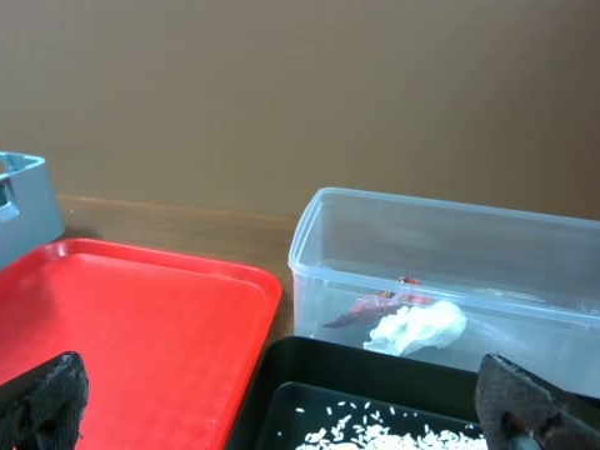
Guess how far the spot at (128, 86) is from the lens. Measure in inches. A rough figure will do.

23

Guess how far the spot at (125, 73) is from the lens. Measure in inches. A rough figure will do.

22

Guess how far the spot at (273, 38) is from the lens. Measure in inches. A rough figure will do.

21

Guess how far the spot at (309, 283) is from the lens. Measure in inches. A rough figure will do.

12

